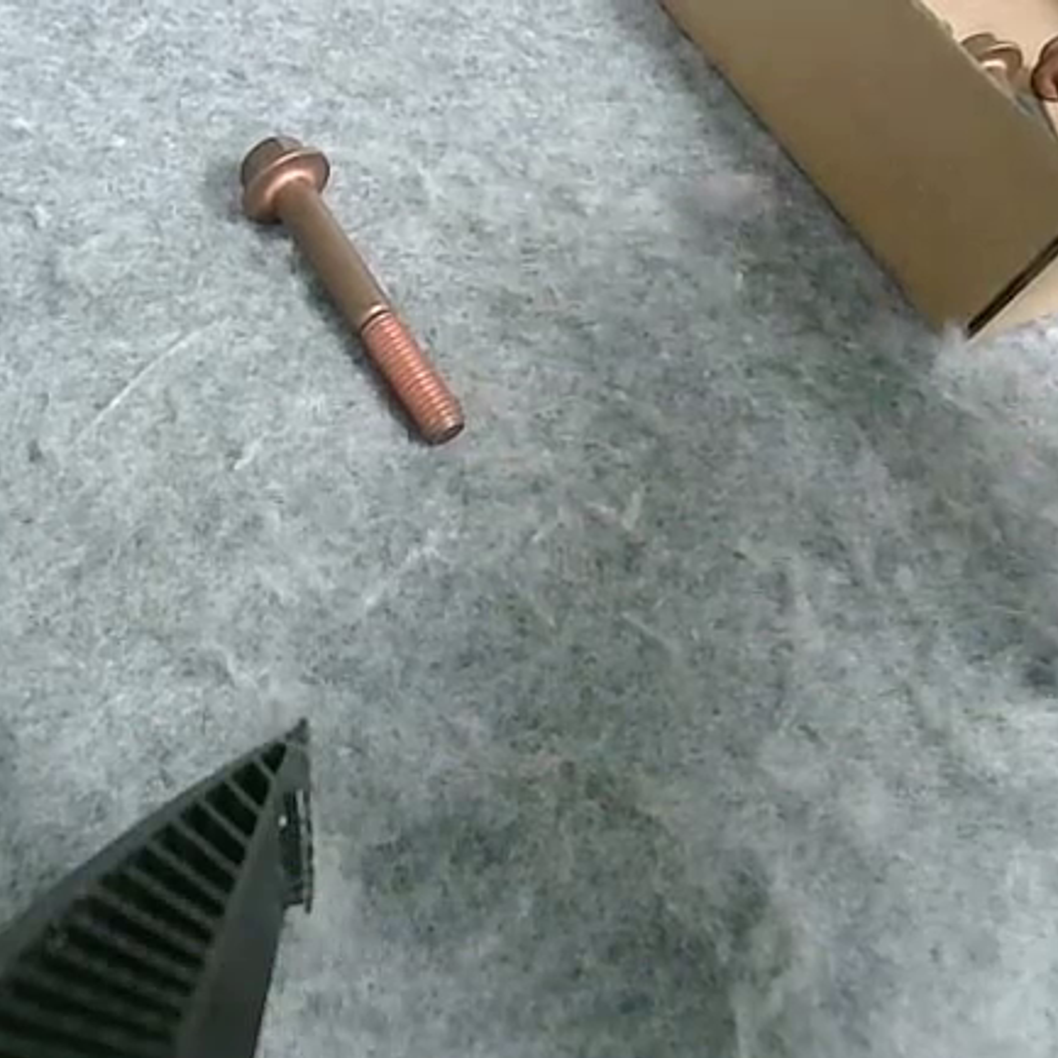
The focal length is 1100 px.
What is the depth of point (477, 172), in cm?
27.2
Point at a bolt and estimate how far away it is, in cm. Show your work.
Position in the image: (350, 291)
Edges: (263, 143), (422, 438)
Apparent size = sqrt((422 - 263)**2 + (438 - 143)**2) = 335 px
Actual size ~ 7.6 cm
Distance from the camera = focal length * actual size / apparent size = 1100 * 7.6 / 335 = 25.0 cm
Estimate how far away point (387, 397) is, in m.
0.230
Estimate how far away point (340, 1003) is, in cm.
17.0
